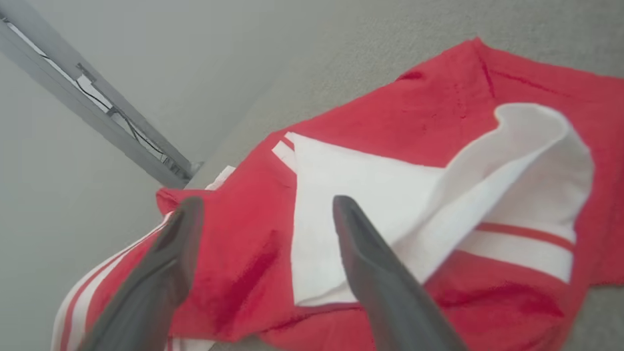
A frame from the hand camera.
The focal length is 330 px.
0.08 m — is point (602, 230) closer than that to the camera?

No

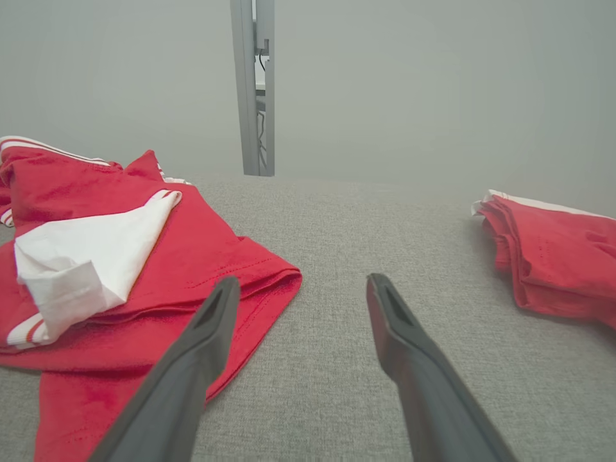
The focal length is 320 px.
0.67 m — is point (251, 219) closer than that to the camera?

Yes

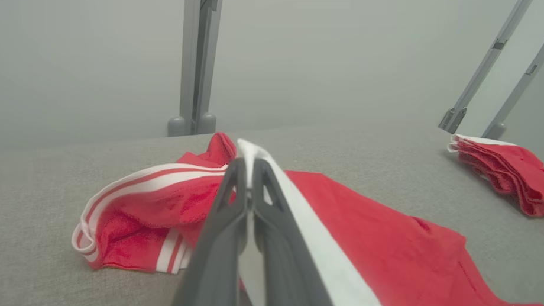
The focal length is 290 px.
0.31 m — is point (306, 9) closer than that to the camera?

No

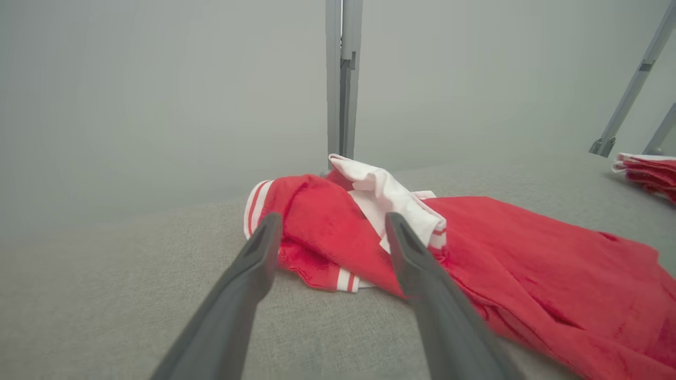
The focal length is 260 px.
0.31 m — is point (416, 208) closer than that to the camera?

Yes

